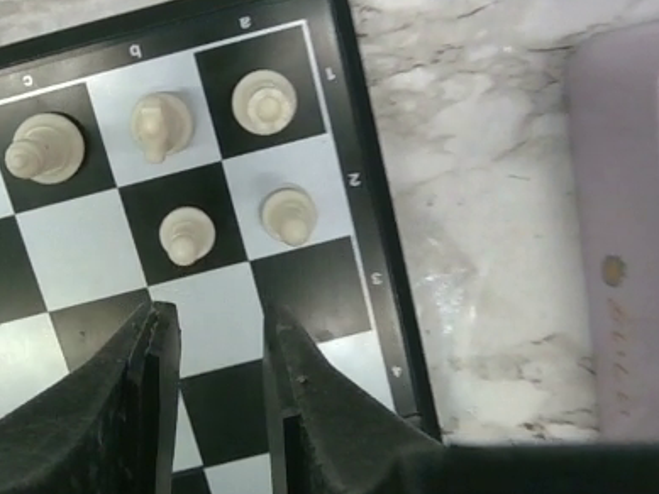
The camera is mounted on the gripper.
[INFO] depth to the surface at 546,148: 24 cm
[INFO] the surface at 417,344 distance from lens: 24 cm
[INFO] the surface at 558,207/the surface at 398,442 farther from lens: the surface at 558,207
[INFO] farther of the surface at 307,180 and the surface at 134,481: the surface at 307,180
